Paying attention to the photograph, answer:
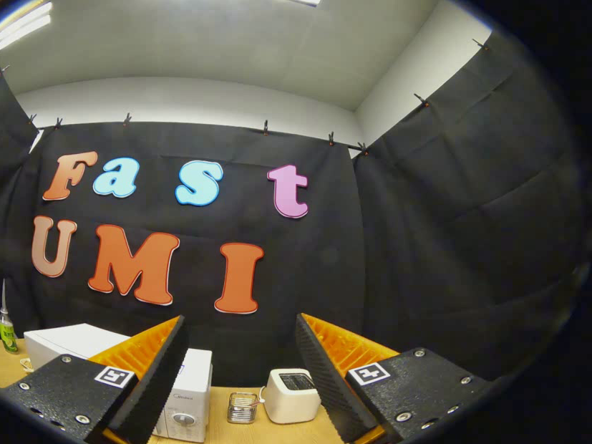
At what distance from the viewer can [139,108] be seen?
4.515ft

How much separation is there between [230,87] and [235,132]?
4.383 ft

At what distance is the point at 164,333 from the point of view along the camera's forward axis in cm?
11.5

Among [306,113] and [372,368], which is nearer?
[372,368]

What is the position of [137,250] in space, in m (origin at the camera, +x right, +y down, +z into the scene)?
(-0.545, 0.119, 0.650)

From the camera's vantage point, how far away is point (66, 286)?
493mm

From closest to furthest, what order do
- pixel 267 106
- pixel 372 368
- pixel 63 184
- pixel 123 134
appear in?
pixel 372 368 < pixel 63 184 < pixel 123 134 < pixel 267 106

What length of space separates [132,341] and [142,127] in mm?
1157

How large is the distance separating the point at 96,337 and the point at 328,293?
30.89 inches

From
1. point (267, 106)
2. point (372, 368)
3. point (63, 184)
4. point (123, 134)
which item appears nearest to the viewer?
point (372, 368)

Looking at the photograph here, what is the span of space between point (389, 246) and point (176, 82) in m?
2.33

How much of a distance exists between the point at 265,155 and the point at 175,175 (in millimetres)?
401

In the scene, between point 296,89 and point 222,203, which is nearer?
point 222,203

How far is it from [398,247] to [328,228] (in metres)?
0.30

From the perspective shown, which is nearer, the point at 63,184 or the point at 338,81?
the point at 63,184

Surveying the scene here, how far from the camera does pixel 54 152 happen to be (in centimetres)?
61.3

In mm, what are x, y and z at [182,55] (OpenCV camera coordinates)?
(-916, -1791, 1391)

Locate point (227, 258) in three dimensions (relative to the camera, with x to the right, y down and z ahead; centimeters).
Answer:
(-23.1, 14.4, 75.7)

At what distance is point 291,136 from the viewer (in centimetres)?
108.5

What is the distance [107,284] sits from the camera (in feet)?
1.87

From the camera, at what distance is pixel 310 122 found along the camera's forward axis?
198.4 centimetres

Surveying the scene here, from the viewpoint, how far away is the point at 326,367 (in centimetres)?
9.8

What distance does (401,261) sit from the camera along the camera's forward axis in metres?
0.81
